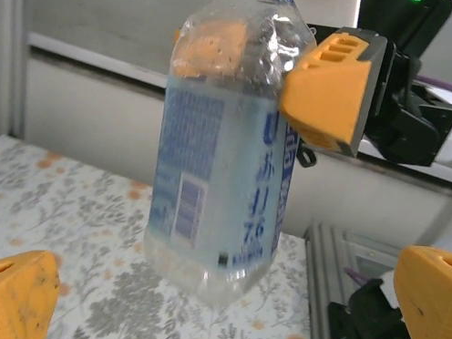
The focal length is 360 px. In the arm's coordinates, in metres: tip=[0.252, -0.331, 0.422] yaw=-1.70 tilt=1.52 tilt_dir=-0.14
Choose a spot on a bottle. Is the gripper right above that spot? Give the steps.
Bottle: at (222, 161)
Spot straight below the gripper: below the image
Error right in the image ~ 0.000 m
Error up in the image ~ 0.053 m
Image right, in the arm's axes = (cos(yaw), sin(yaw)) = (cos(-1.70), sin(-1.70)) = (-0.129, -0.992)
Image up, in the arm's axes = (-sin(yaw), cos(yaw)) = (0.992, -0.129)
Move = error right * image right + error up * image up = 0.000 * (-0.129, -0.992) + 0.053 * (0.992, -0.129) = (0.053, -0.007) m
Target = tip + move = (0.252, -0.331) + (0.053, -0.007) = (0.305, -0.338) m
Length of the move = sqrt(0.053**2 + (-0.007)**2) = 0.053 m
Lined up (within 0.02 m)? 0.053 >= 0.02, so no
